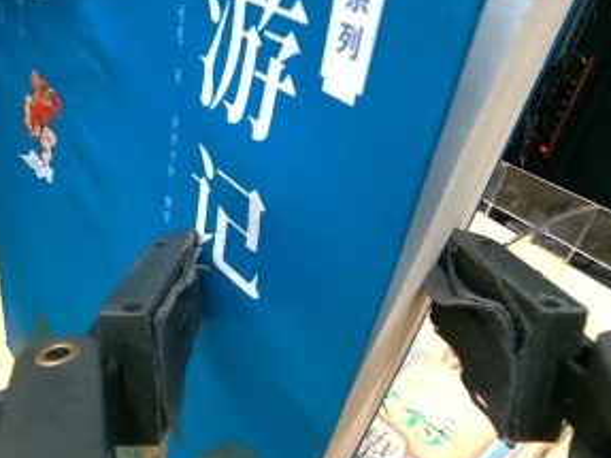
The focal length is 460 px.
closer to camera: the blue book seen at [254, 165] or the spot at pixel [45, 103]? That would be the blue book seen at [254, 165].
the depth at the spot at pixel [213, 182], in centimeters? Close to 11.0 centimeters.
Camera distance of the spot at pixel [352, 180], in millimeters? It's about 86 millimeters away.
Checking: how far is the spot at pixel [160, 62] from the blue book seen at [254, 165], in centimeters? Straight line: 3.2 centimeters.
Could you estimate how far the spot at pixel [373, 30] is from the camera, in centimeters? Maybe 7.6 centimeters.
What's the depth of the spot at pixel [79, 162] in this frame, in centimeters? Maybe 15.0 centimeters.
